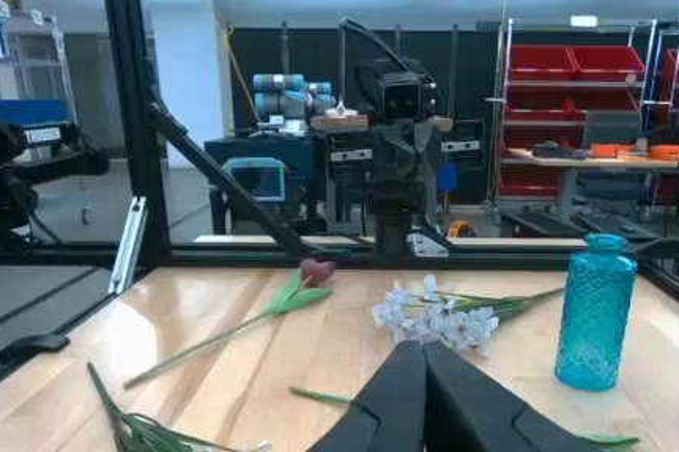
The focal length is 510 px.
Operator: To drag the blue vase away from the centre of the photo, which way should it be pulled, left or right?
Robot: right
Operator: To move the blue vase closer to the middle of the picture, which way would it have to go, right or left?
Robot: left
